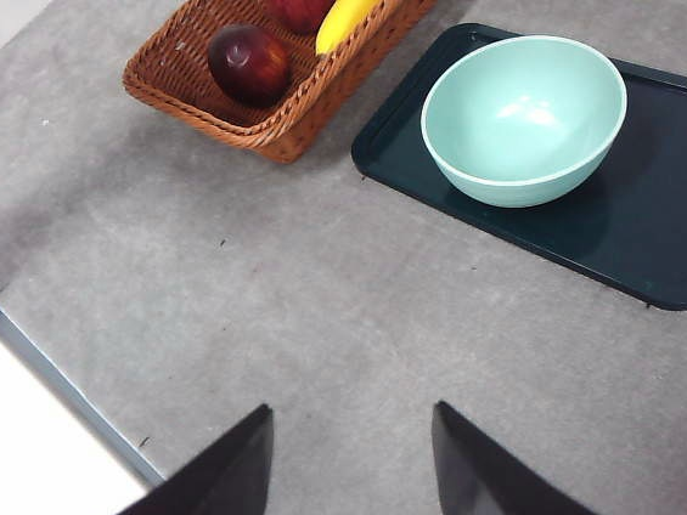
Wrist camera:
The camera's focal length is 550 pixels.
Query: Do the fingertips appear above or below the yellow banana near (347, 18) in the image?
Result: Below.
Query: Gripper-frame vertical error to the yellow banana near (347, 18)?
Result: 11.5 cm up.
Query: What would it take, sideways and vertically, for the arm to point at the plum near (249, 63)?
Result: 8.0 cm to the left, then 8.2 cm up.
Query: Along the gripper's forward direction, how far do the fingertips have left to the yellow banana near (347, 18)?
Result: 37.7 cm.
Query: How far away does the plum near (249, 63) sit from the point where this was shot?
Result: 43.6 cm.
